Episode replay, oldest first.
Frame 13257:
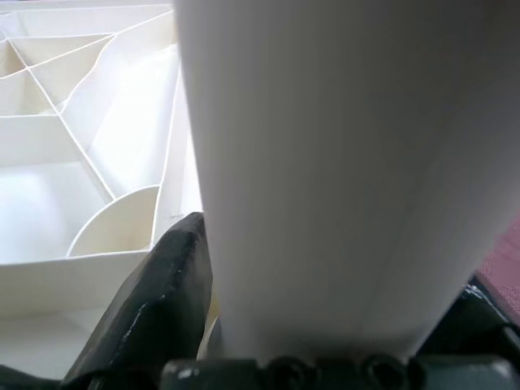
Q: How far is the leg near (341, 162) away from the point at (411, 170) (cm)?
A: 1.1
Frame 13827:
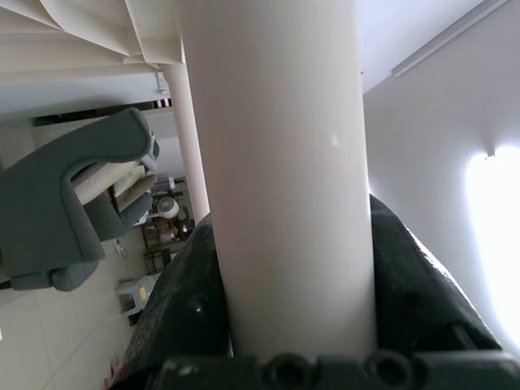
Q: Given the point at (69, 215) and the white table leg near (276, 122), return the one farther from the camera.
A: point at (69, 215)
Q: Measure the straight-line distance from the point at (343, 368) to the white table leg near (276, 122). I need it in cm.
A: 4.6
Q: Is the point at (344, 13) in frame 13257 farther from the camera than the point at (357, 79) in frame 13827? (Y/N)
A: N
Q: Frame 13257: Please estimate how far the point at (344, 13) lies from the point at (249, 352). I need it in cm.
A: 6.3
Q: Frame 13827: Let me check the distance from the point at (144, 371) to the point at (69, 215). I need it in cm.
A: 92.7
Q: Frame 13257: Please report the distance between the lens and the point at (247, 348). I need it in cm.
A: 6.7
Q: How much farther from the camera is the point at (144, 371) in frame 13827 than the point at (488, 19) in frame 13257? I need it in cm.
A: 2.8
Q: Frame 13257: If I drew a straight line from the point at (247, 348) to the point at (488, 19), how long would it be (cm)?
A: 6.7
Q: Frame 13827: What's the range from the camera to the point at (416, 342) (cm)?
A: 6.1
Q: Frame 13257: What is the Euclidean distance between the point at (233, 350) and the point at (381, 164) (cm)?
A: 5.0
